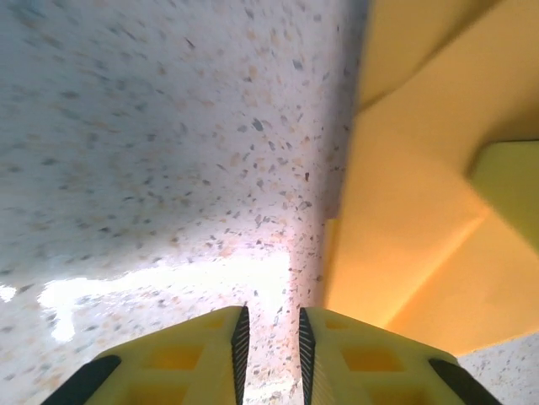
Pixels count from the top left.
> am I lined up on the thin creased orange paper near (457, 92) to within 5 cm
Return a boolean.
False
